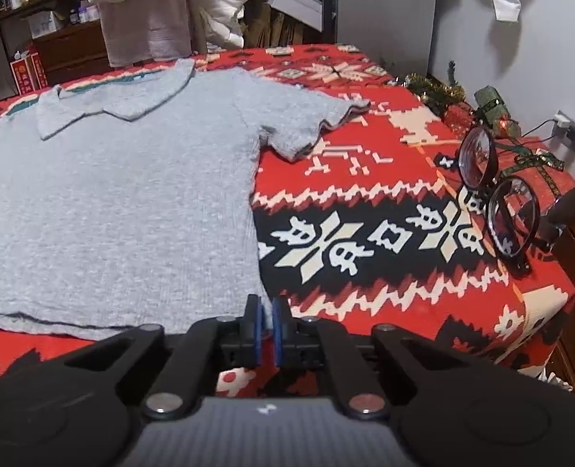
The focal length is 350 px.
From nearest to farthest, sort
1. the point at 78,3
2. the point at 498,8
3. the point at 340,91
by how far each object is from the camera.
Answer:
the point at 340,91, the point at 498,8, the point at 78,3

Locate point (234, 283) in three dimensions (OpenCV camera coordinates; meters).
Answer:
(-0.030, 0.029, 0.195)

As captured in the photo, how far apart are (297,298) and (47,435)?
0.160 metres

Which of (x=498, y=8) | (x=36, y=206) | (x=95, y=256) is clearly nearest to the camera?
(x=95, y=256)

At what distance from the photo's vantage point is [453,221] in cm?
23.3

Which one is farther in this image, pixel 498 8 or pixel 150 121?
pixel 498 8

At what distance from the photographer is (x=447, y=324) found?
0.573 feet

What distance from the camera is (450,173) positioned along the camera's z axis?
0.275 metres

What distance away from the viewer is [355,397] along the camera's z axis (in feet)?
0.191

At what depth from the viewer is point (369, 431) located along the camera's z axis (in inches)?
1.95

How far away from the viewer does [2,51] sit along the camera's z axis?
1.528 metres

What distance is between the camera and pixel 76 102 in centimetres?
39.3

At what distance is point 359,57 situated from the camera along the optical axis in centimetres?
50.2

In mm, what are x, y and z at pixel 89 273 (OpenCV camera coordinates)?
(-128, 28, 197)

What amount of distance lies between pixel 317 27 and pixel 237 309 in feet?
5.325

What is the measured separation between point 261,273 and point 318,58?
1.403 feet

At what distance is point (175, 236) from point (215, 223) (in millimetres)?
29

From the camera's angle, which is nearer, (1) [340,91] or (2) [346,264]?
(2) [346,264]

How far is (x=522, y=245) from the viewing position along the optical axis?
0.618 feet

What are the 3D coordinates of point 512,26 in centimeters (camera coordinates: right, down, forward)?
(89.2, -77.7, 93.8)

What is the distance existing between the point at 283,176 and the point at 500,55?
4.496 ft

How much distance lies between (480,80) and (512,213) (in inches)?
55.80

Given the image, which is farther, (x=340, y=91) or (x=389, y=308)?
(x=340, y=91)
